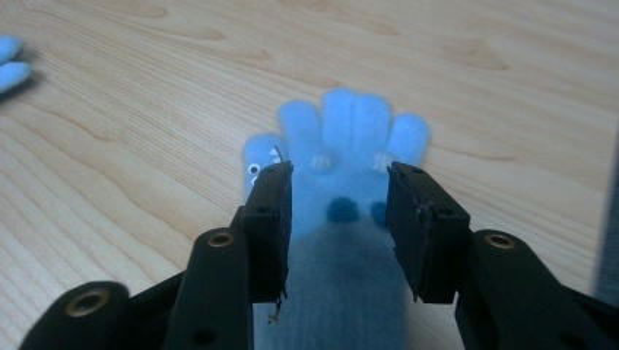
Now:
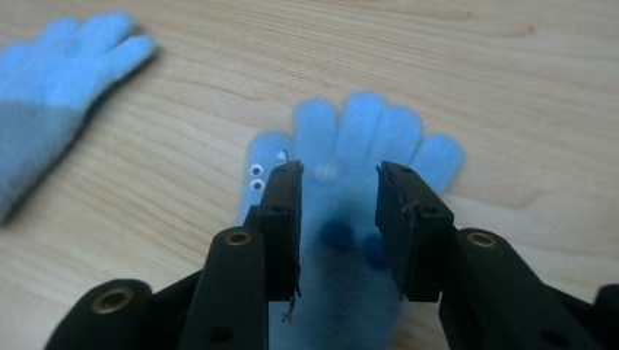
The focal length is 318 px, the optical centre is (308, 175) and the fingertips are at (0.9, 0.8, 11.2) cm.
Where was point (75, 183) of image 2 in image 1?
out of view
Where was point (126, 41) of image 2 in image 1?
[5, 65]
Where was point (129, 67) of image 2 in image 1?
[1, 89]
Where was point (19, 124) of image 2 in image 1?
out of view
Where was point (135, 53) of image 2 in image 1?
[11, 76]
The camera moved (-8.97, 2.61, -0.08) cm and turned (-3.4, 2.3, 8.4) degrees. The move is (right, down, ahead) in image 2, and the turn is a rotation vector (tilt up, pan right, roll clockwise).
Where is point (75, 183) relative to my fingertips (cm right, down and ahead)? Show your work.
In image 1: out of view, so can't triangulate
Depth ~ 14.6 cm
Right of the camera = (x - centre x) * depth / focal length = (75 - 308) * 14.6 / 318 = -10.7 cm
Down from the camera = (y - centre y) * depth / focal length = (183 - 175) * 14.6 / 318 = 0.4 cm
Offset = (right, down, depth) - fingertips = (-10.7, 0.4, 14.6) - (0.9, 0.8, 11.2) = (-11.6, -0.4, 3.4) cm
Is that point where the fingertips would close? no
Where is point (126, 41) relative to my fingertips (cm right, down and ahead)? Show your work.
In image 1: (5, 65)
Lens distortion: small
Corrected for the turn = (5, 65) rotated by (3.4, -2.3, -8.4) degrees = (-42, 88)
Shift in x = -42 - 126 = -168 px
Pixels from centre = -42 - 308 = -350 px
Depth = (focal length * move right - pixels from centre * move ahead) / shift = (318 * (-8.97) - (-350) * (-0.08)) / (-168) = (-2852.46 - 28) / (-168) = -2880.46 / (-168) = 17.1 cm
Right of the camera = (x - centre x) * depth / focal length = (126 - 308) * 17.1 / 318 = -9.8 cm
Down from the camera = (y - centre y) * depth / focal length = (41 - 175) * 17.1 / 318 = -7.2 cm
Offset = (right, down, depth) - fingertips = (-9.8, -7.2, 17.1) - (0.9, 0.8, 11.2) = (-10.7, -8.0, 5.9) cm
Is that point where the fingertips would close? no
